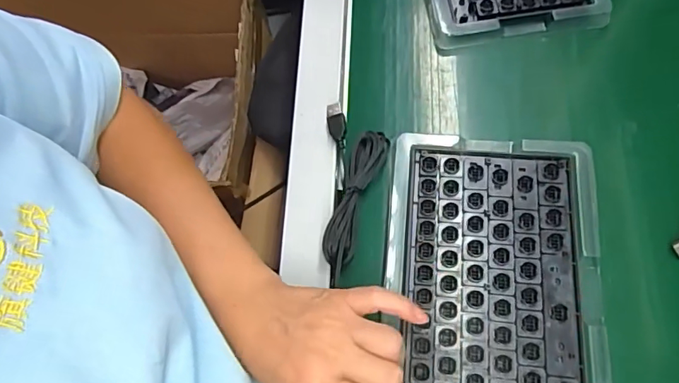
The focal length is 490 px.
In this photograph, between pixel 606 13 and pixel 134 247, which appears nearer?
pixel 134 247

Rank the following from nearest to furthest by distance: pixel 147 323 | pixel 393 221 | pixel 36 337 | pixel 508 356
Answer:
pixel 36 337 → pixel 147 323 → pixel 508 356 → pixel 393 221

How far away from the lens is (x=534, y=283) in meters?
0.36

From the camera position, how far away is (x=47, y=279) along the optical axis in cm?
22.2

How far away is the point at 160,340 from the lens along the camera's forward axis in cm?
25.5

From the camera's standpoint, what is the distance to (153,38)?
103.7cm

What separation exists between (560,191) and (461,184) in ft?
0.25

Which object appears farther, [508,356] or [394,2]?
[394,2]

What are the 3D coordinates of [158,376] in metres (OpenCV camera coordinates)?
(-0.092, 0.094, 0.248)

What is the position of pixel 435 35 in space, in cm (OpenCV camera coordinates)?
(8.9, -14.4, 45.2)

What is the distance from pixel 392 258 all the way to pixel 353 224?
0.04 meters

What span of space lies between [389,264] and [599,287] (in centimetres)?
15.3

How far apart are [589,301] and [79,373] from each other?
0.32 m

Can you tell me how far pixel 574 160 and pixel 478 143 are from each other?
0.08 metres

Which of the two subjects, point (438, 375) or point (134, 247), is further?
point (438, 375)

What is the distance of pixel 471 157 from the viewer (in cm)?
39.7

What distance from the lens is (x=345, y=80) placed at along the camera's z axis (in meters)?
0.47

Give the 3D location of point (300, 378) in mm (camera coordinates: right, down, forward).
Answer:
(-24, 112, 294)

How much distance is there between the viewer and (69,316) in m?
0.22

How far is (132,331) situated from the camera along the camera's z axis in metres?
0.24

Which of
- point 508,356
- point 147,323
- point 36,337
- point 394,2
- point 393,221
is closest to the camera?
point 36,337

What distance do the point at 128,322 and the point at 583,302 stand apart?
30.0 cm

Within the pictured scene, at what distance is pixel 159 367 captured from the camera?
0.821 feet
